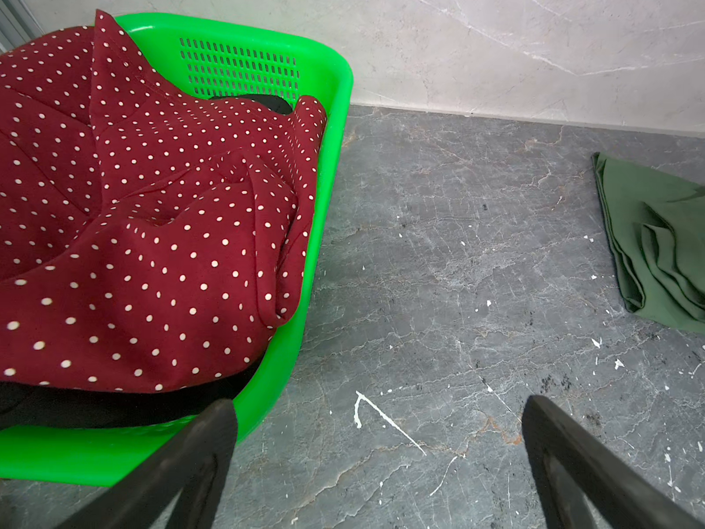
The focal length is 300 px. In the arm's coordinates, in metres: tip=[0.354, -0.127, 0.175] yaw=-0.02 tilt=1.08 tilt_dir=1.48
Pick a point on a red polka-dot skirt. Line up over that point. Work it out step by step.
Red polka-dot skirt: pixel (135, 195)
Where the gripper would land: (354, 451)
Gap right in the image: about -0.185 m
Gap up in the image: about 0.156 m
Image right, in the arm's axes = (cos(yaw), sin(yaw)) = (cos(-0.02), sin(-0.02)) = (1.000, -0.020)
Image up, in the arm's axes = (-sin(yaw), cos(yaw)) = (0.020, 1.000)
Move = gap right * image right + gap up * image up = -0.185 * (1.000, -0.020) + 0.156 * (0.020, 1.000) = (-0.182, 0.160) m
Goal = tip + move = (0.354, -0.127) + (-0.182, 0.160) = (0.172, 0.033) m
Length of the move = sqrt((-0.182)^2 + 0.160^2) = 0.242 m
Lined up already (within 0.02 m)? 0.242 >= 0.02, so no
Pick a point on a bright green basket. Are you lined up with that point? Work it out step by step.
Bright green basket: pixel (214, 57)
Where the gripper would land: (354, 451)
Gap right in the image: about -0.183 m
Gap up in the image: about 0.357 m
Image right, in the arm's axes = (cos(yaw), sin(yaw)) = (cos(-0.02), sin(-0.02)) = (1.000, -0.020)
Image up, in the arm's axes = (-sin(yaw), cos(yaw)) = (0.020, 1.000)
Move = gap right * image right + gap up * image up = -0.183 * (1.000, -0.020) + 0.357 * (0.020, 1.000) = (-0.176, 0.361) m
Goal = tip + move = (0.354, -0.127) + (-0.176, 0.361) = (0.178, 0.234) m
Length of the move = sqrt((-0.176)^2 + 0.361^2) = 0.402 m
Lined up (within 0.02 m)? 0.402 >= 0.02, so no
